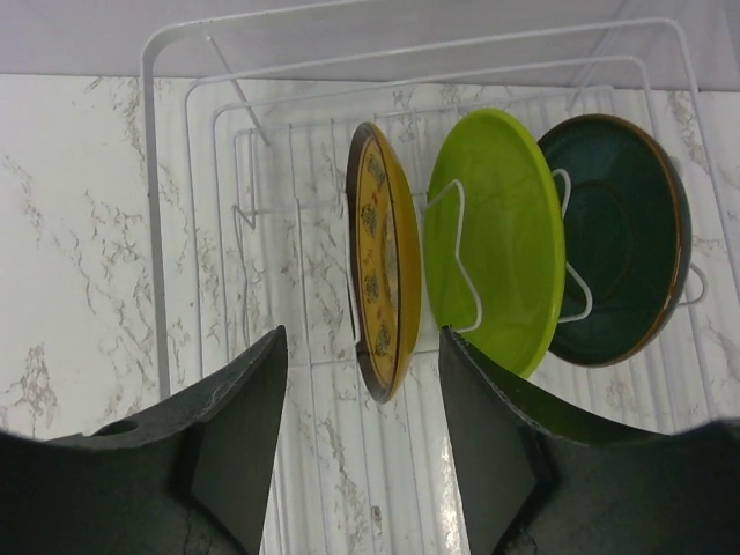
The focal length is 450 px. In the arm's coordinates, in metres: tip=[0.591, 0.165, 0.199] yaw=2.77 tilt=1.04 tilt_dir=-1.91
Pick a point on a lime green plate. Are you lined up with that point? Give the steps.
Lime green plate: at (497, 231)
Spot straight below the gripper: (380, 351)
Offset right in the picture ~ 0.062 m
Offset up in the picture ~ 0.055 m
Picture right, in the arm's axes = (cos(yaw), sin(yaw)) = (cos(2.77), sin(2.77)) = (-0.932, 0.363)
Picture up, in the arm's axes = (-sin(yaw), cos(yaw)) = (-0.363, -0.932)
Move = offset right * picture right + offset up * picture up = 0.062 * (-0.932, 0.363) + 0.055 * (-0.363, -0.932) = (-0.078, -0.029) m
New position = tip + move = (0.591, 0.165) + (-0.078, -0.029) = (0.513, 0.136) m
Distance to move = sqrt((-0.078)**2 + (-0.029)**2) = 0.083 m
Lined up (within 0.02 m)? 0.083 >= 0.02, so no
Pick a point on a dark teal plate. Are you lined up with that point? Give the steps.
Dark teal plate: at (613, 243)
Spot straight below the gripper: (380, 351)
Offset right in the picture ~ 0.123 m
Offset up in the picture ~ 0.051 m
Picture right, in the arm's axes = (cos(yaw), sin(yaw)) = (cos(2.77), sin(2.77)) = (-0.932, 0.363)
Picture up, in the arm's axes = (-sin(yaw), cos(yaw)) = (-0.363, -0.932)
Move = offset right * picture right + offset up * picture up = 0.123 * (-0.932, 0.363) + 0.051 * (-0.363, -0.932) = (-0.133, -0.003) m
New position = tip + move = (0.591, 0.165) + (-0.133, -0.003) = (0.458, 0.162) m
Distance to move = sqrt((-0.133)**2 + (-0.003)**2) = 0.133 m
Lined up (within 0.02 m)? 0.133 >= 0.02, so no
